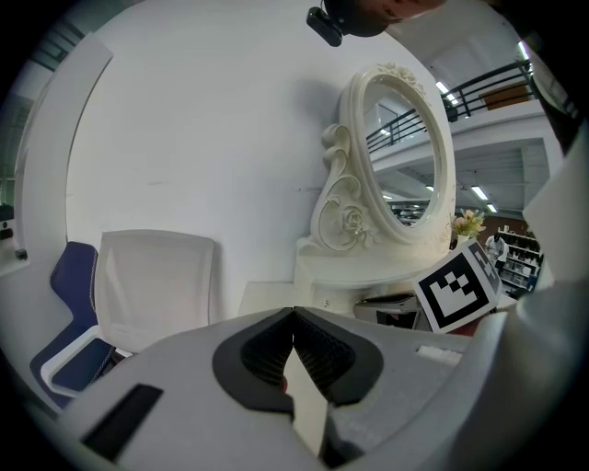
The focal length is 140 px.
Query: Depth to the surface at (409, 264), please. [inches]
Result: about 12 inches
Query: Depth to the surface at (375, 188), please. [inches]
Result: about 12 inches
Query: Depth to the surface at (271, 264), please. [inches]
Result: about 14 inches
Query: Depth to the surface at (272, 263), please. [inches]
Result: about 14 inches
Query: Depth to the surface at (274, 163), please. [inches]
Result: about 13 inches
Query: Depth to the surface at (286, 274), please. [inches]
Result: about 14 inches
